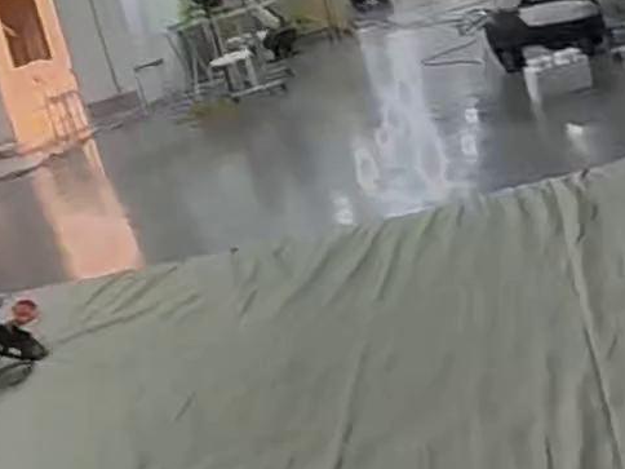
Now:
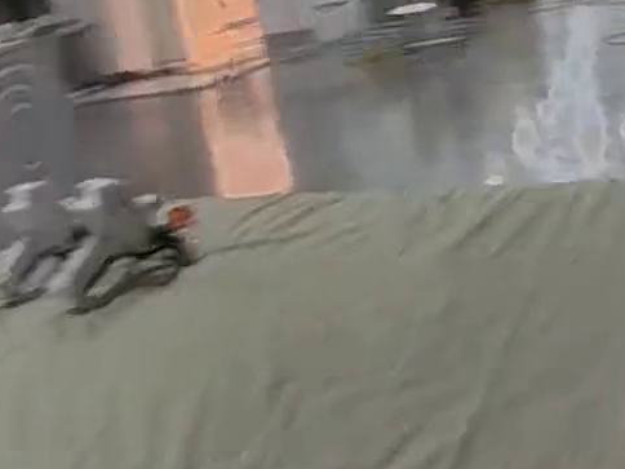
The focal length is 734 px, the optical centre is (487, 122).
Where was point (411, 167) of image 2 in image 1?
[256, 218]
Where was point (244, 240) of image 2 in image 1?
[90, 325]
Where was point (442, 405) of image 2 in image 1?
[301, 460]
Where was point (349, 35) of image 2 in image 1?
[172, 93]
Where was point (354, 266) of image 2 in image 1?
[198, 336]
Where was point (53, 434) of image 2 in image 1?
out of view
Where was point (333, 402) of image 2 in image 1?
out of view
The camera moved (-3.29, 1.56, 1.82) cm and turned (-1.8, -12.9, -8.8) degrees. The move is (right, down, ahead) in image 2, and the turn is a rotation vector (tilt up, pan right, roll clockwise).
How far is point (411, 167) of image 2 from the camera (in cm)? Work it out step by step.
In image 1: (256, 218)
Lens distortion: too large to triangulate
Estimated depth ≈ 329.6 cm
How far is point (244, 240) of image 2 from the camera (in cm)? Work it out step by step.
In image 1: (90, 325)
Lens distortion: too large to triangulate
Estimated depth ≈ 117.3 cm
